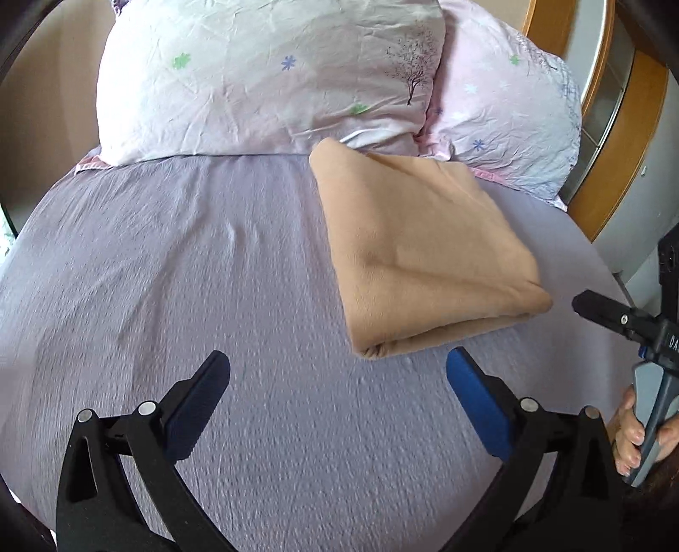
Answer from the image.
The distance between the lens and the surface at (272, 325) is 16.9 cm.
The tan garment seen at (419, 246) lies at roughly 19.5 cm from the camera.
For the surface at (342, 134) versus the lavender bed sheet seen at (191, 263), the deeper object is the surface at (342, 134).
